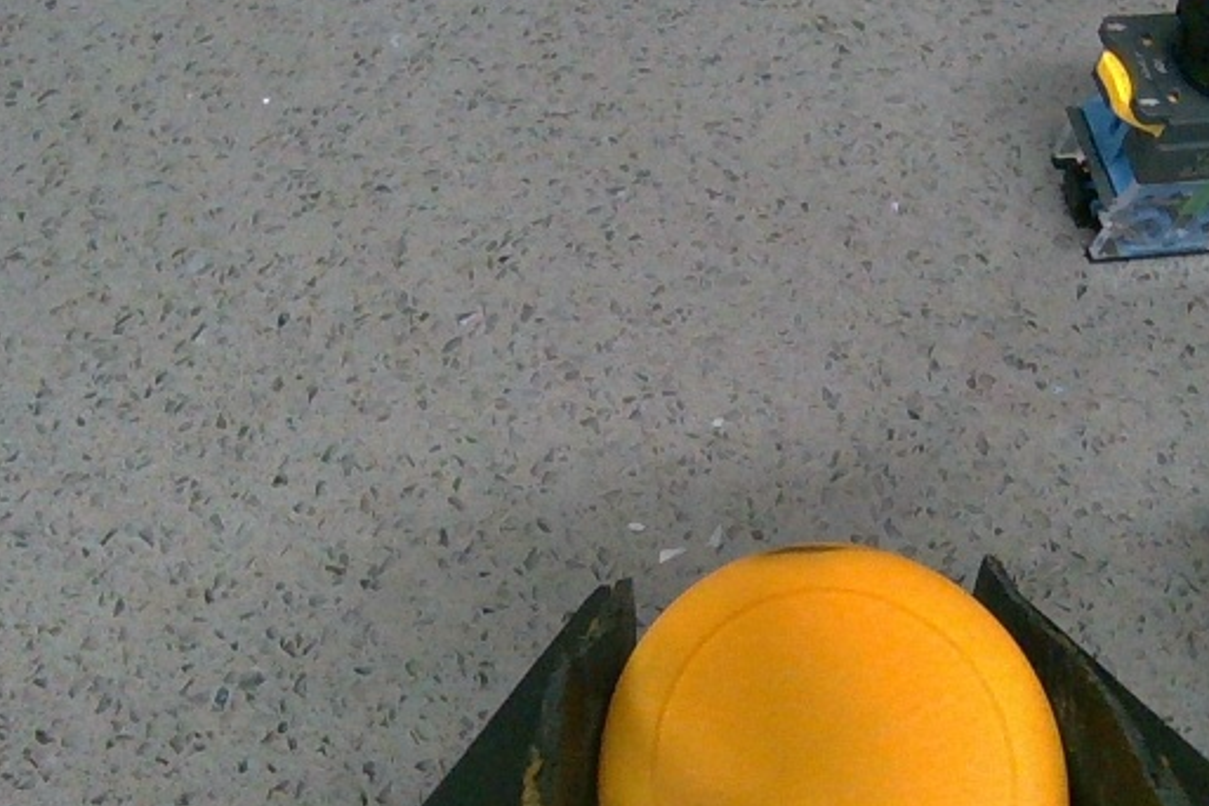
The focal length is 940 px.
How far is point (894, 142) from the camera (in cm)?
20.4
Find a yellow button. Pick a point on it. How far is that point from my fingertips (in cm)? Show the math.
Where the fingertips would meet: at (796, 575), depth ~ 10.2 cm
Yellow button: at (830, 781), depth ~ 7.2 cm
Ahead = object depth - fingertip depth = 7.2 - 10.2 = -3.0 cm
Right of the fingertips ~ 0.0 cm
Down from the fingertips ~ 1.1 cm
Total distance = sqrt(ahead**2 + right**2 + down**2) = sqrt((-3.0)**2 + 0.0**2 + 1.1**2) = 3.2 cm
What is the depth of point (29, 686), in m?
0.149
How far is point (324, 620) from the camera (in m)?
0.154
